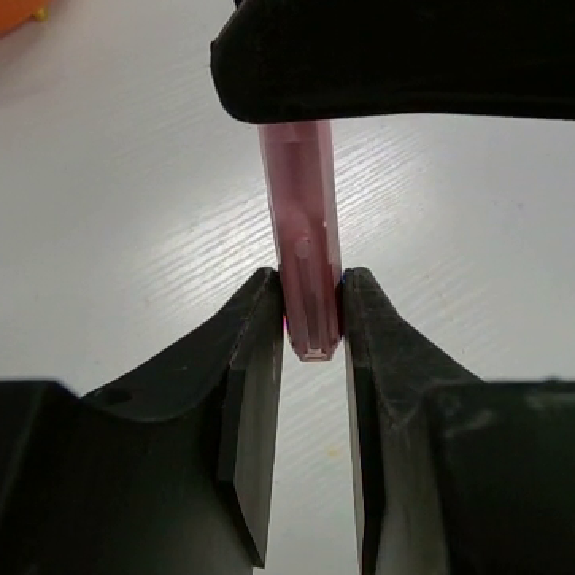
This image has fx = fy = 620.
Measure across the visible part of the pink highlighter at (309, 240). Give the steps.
Physical size: about 1.3 cm
Endpoints: (277, 243), (337, 239)
Apparent size = sqrt((337 - 277)^2 + (243 - 239)^2) = 60 px
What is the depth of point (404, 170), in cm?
37.6
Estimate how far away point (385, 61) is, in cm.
8.4
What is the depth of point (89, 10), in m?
0.388
